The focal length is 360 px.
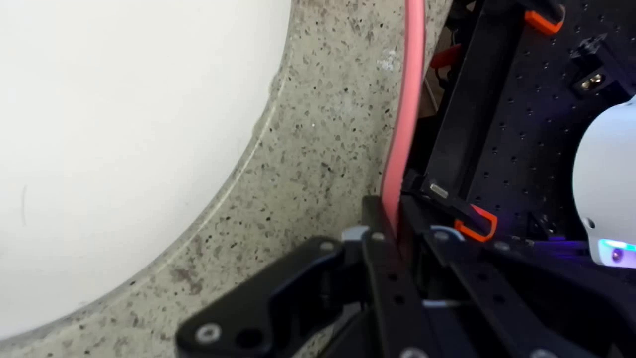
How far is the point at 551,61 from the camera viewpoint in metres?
0.369

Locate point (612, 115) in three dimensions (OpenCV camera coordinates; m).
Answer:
(0.281, -0.061, 0.351)

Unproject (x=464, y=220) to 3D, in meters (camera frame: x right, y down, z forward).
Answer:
(0.129, 0.037, 0.327)

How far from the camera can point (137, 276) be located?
0.726 ft

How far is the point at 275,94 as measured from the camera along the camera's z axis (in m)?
0.233

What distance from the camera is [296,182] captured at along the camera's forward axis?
24.1 cm

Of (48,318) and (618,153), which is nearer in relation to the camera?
(48,318)

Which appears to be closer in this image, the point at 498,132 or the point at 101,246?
the point at 101,246

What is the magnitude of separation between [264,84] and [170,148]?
0.078 meters

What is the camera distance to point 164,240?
244 millimetres

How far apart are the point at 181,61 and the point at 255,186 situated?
9.9 centimetres

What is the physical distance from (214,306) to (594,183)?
14.93 inches

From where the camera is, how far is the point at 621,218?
1.087 feet

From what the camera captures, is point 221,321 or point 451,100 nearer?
point 221,321

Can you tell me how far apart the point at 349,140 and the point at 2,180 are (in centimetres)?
22.1

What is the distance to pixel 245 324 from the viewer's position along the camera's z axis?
0.285 ft

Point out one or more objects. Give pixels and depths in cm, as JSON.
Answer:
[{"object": "pink toothbrush", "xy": [410, 85], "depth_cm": 15.4}]

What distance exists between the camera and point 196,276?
9.01 inches
